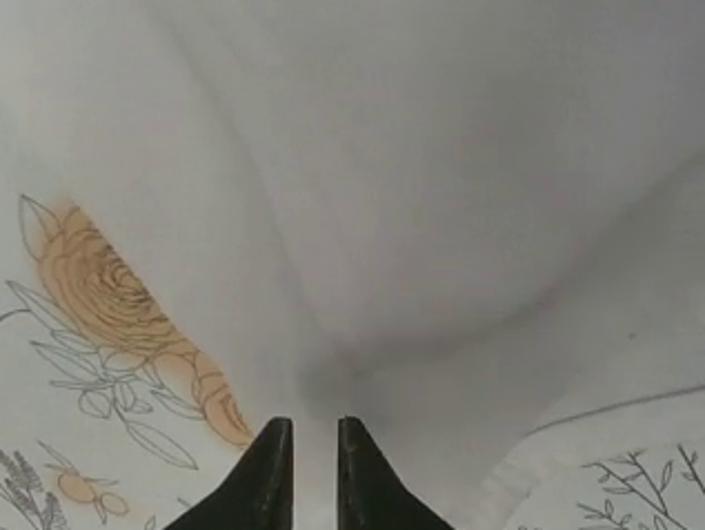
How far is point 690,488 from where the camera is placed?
0.182m

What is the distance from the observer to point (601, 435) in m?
0.176

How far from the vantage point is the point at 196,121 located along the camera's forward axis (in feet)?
0.511

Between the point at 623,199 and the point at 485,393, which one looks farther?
the point at 485,393

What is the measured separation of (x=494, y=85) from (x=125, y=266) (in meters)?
0.087

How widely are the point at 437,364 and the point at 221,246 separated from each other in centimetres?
4.8

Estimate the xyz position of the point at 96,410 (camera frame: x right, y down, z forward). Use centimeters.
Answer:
(-6.3, 3.6, 21.0)

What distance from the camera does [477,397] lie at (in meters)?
0.174

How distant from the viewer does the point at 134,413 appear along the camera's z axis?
8.18 inches

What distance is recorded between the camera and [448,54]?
136mm

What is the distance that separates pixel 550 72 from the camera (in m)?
0.134

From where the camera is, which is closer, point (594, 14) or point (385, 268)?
point (594, 14)

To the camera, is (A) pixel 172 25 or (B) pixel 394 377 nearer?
(A) pixel 172 25

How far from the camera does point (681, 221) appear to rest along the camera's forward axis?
0.143 metres

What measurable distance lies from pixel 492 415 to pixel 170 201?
0.077 meters

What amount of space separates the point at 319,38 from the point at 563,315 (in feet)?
0.213

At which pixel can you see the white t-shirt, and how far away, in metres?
[566, 70], 0.133 metres

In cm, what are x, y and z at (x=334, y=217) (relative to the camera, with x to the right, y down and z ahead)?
(-0.3, -0.8, 15.7)
